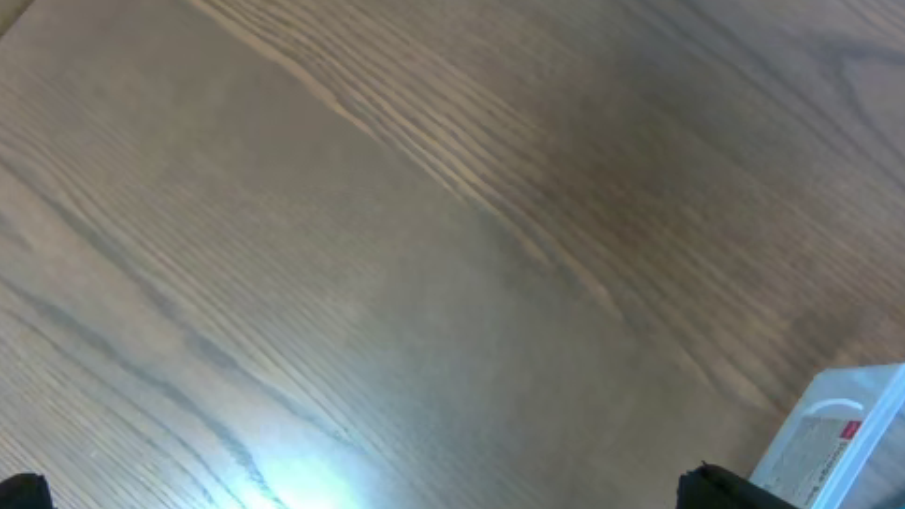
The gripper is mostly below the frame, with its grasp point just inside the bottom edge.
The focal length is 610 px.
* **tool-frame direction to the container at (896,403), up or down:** down
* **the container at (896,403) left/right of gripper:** right
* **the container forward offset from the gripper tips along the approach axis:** 7.4 inches
